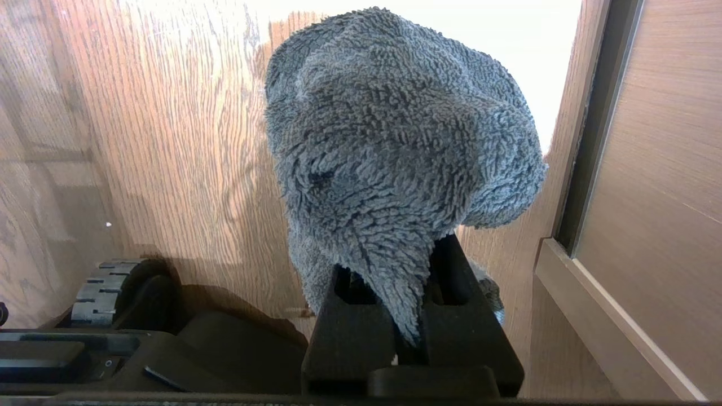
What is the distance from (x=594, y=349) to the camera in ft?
1.275

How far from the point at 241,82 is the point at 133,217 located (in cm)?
25.0

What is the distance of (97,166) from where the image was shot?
1.546 feet

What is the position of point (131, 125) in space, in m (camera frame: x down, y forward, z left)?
(-0.101, 0.447, 0.286)

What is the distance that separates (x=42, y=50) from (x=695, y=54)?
2.139 ft

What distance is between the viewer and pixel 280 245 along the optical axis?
50.8 centimetres

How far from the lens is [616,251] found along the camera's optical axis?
37.8cm

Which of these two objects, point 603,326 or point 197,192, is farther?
point 197,192

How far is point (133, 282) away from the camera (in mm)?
448

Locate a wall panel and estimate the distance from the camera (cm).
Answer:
(655,168), 33.0 cm

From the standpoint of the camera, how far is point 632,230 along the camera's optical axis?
0.357 m

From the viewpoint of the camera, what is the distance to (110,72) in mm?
422

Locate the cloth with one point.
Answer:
(395,146)

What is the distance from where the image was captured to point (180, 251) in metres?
0.519

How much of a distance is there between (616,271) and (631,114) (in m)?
0.161

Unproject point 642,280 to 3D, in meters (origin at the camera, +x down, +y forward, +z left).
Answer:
(0.070, 0.344, -0.268)

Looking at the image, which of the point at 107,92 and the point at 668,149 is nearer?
the point at 668,149
